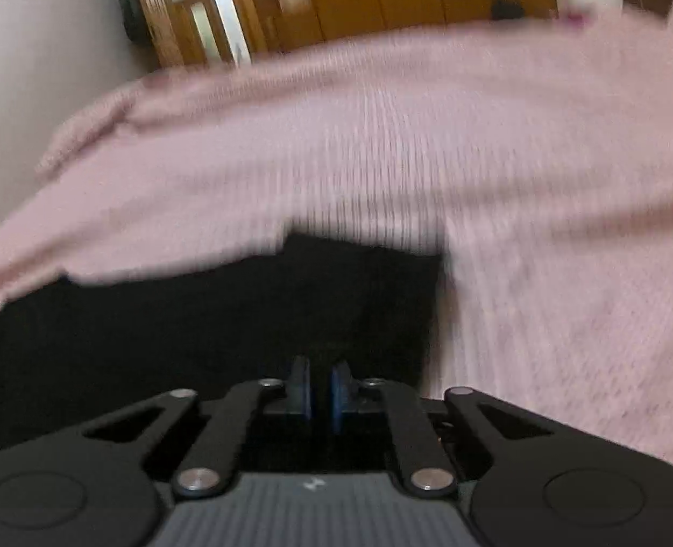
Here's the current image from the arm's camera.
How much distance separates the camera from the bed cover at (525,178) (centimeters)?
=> 29 cm
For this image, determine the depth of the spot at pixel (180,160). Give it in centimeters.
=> 58 cm
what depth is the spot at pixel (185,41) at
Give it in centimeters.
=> 260 cm
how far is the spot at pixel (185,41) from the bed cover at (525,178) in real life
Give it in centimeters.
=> 318 cm
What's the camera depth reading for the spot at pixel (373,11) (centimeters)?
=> 220 cm
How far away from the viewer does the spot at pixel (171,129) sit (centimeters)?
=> 84 cm
